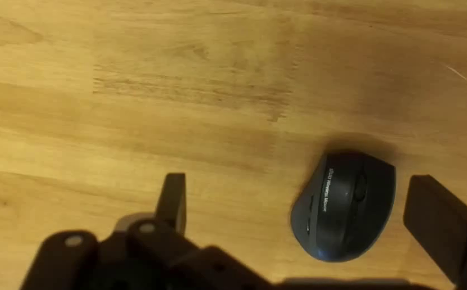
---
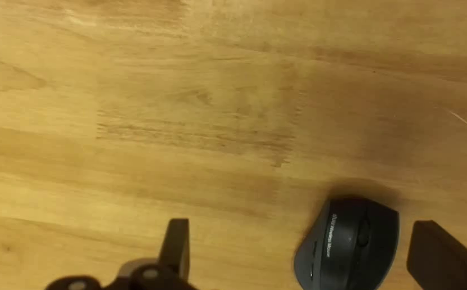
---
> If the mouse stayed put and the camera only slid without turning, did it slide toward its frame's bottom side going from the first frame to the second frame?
no
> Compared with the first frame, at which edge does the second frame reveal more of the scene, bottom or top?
top
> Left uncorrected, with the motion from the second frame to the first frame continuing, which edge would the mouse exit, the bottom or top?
top
